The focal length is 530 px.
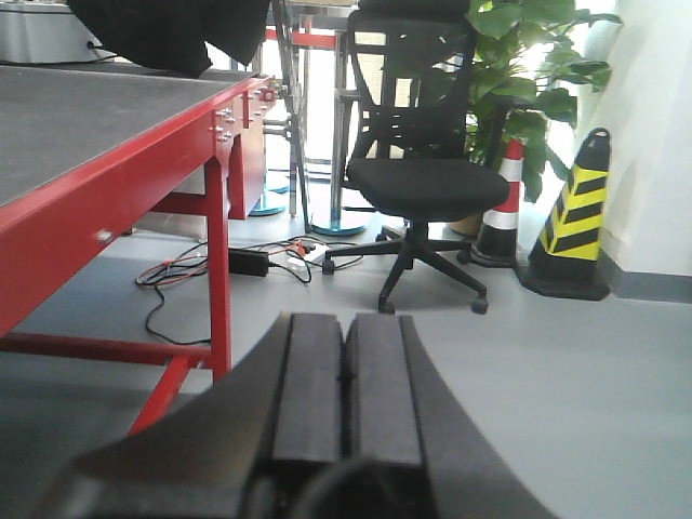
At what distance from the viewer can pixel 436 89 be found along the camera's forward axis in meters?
2.176

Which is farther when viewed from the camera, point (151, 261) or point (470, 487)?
point (151, 261)

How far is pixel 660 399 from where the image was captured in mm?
1484

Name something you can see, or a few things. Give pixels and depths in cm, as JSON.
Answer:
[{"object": "red table", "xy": [108, 161], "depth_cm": 66.8}]

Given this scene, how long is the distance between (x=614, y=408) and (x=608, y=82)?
4.554ft

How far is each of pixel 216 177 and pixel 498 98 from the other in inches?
44.88

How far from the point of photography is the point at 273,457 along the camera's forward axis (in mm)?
74

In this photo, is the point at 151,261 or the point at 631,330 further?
the point at 151,261

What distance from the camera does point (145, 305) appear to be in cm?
182.4

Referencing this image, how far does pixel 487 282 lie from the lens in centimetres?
209.2

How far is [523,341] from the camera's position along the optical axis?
1726 mm

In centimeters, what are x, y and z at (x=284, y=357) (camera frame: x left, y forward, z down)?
(0.9, 9.9, 2.3)

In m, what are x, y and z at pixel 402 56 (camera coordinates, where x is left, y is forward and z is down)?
(-0.275, 2.167, -0.718)

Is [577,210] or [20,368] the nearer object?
[20,368]

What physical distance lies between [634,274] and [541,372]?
2.280 ft

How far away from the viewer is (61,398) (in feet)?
4.529

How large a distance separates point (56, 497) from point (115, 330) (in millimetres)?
1763

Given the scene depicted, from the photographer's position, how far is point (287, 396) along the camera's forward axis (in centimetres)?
8.7
